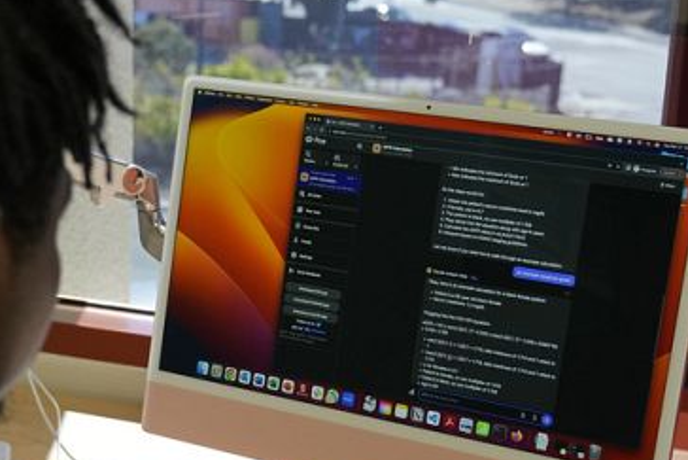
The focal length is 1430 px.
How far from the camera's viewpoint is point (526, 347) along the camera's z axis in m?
1.41

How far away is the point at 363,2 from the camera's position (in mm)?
2089

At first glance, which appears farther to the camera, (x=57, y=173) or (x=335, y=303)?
(x=335, y=303)

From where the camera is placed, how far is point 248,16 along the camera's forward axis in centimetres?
216

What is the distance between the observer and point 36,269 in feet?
2.74

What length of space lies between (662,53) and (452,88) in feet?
0.98

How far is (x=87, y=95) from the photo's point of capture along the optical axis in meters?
0.87

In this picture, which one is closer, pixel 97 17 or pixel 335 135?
pixel 97 17

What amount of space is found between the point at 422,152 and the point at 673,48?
1.91 ft

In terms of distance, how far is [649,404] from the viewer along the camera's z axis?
137cm

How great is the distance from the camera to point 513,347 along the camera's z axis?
1415 mm

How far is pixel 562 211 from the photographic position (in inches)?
55.0

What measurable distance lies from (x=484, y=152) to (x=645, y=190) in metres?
0.16

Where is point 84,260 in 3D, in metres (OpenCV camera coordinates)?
(-0.41, 0.05, 2.23)

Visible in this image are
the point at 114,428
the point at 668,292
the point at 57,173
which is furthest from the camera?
the point at 114,428

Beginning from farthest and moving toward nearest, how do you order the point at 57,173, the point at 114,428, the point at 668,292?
the point at 114,428 > the point at 668,292 > the point at 57,173

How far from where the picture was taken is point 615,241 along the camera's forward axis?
1.38 metres

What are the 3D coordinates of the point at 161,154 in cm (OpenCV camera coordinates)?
(-28, -12, 221)

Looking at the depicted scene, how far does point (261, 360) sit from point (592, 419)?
0.35 metres

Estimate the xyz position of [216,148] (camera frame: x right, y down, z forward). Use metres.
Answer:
(-0.14, -0.09, 1.55)

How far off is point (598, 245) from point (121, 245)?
1.01 metres

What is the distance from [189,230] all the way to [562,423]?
0.45m
